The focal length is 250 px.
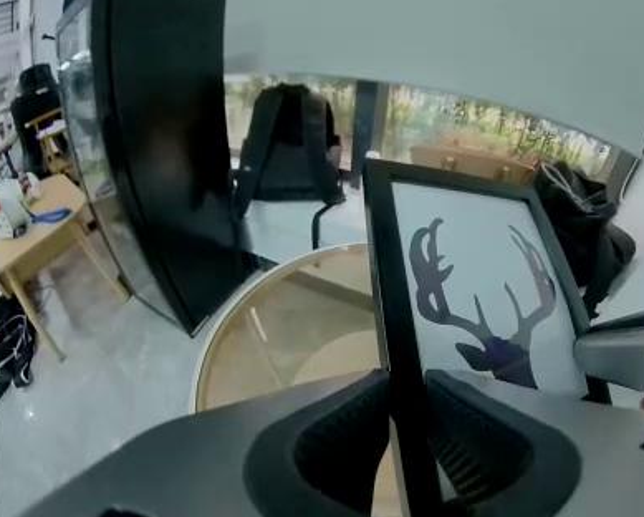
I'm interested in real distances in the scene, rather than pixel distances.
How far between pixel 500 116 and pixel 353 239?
773 mm

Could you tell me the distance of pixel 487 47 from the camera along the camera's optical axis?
0.419 metres

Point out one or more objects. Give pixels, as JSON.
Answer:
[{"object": "table", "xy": [283, 325]}]

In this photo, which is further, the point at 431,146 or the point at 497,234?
the point at 431,146

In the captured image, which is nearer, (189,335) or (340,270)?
(340,270)

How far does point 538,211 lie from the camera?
0.130m

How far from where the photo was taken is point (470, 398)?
0.211 feet

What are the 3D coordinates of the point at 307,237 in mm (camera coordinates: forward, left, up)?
(869, 51, 70)

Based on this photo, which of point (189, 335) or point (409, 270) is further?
point (189, 335)

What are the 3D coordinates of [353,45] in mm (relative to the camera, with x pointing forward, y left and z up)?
(608, -50, 628)

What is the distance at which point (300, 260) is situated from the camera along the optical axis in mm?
533

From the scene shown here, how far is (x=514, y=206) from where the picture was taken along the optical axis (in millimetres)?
133

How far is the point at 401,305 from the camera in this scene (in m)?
0.114

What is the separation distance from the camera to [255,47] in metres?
0.770

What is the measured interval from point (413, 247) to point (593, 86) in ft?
2.531

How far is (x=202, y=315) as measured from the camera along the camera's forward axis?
944mm

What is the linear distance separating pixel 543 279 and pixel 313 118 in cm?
81.4

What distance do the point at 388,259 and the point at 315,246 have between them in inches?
28.24
